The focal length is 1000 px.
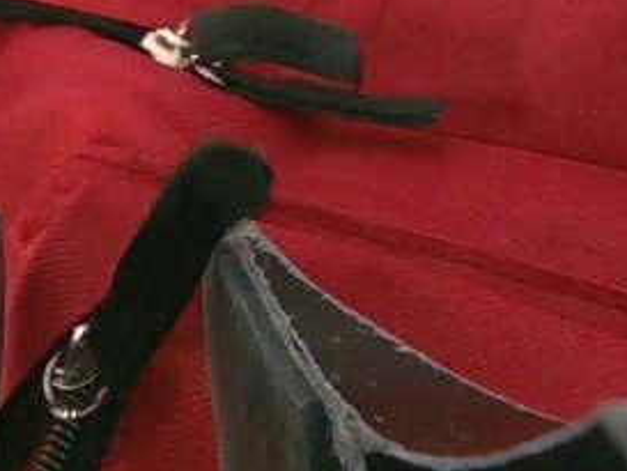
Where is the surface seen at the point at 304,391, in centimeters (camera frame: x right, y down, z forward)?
(-0.1, 1.2, 8.3)

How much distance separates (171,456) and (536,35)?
99mm

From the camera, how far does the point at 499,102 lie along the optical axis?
0.616 ft

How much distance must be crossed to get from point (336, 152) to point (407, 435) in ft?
0.366

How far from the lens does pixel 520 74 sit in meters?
0.187

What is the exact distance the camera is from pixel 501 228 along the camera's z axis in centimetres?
16.8

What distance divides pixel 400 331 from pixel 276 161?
0.127ft

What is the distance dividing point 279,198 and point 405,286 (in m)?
0.025

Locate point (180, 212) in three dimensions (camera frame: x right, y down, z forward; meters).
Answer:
(-0.019, -0.003, 0.143)

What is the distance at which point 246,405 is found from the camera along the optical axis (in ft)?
0.339

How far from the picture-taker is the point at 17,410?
0.473 feet

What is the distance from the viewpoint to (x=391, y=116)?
18.3 cm

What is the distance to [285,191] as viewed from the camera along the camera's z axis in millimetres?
171

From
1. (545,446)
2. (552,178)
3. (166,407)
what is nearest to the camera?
(545,446)

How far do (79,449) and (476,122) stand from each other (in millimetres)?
93

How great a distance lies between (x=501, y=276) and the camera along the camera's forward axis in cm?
16.6

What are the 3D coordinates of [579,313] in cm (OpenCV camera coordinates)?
(3.9, 1.1, 16.4)

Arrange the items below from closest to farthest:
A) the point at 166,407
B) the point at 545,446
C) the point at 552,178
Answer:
the point at 545,446 < the point at 166,407 < the point at 552,178

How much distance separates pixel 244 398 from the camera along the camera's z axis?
0.103m

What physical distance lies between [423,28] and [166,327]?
0.083 metres

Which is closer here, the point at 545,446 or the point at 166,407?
the point at 545,446
